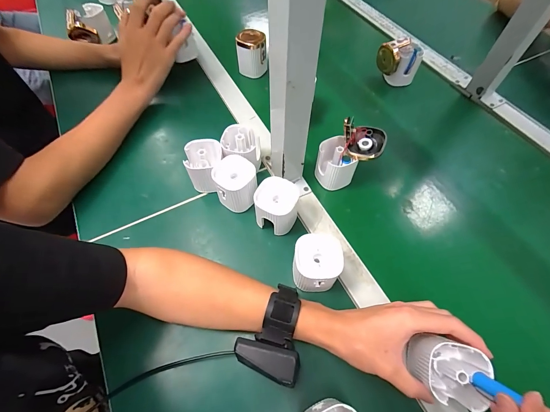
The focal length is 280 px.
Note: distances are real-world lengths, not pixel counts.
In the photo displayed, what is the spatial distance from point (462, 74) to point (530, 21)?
159mm

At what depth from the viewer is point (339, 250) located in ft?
1.063

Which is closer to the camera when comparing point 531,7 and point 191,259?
point 191,259

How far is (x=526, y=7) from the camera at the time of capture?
0.435m

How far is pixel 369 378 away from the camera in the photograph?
0.327 m

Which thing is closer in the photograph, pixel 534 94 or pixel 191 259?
pixel 191 259

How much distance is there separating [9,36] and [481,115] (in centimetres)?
94.1

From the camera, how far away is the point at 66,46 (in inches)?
22.63

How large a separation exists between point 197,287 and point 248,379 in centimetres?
12.5

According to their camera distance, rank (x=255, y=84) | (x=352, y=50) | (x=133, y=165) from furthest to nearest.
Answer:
(x=352, y=50) > (x=255, y=84) > (x=133, y=165)

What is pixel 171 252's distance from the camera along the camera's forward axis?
0.328 m

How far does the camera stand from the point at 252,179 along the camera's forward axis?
0.384m

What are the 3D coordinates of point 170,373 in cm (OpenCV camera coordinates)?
(-12.0, 19.3, 32.3)

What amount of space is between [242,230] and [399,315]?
230mm

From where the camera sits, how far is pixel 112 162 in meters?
0.481

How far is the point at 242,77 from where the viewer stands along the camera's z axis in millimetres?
606

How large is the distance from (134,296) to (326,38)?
3.089 feet

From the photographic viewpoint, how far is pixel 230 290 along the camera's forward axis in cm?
31.4

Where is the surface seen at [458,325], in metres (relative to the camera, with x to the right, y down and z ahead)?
(0.175, 0.114, 0.267)

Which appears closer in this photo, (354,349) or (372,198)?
(354,349)

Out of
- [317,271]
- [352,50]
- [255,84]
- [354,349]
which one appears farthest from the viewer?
[352,50]

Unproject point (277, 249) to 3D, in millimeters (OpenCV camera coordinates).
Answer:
(4, 61, 396)

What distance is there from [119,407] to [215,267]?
0.585ft
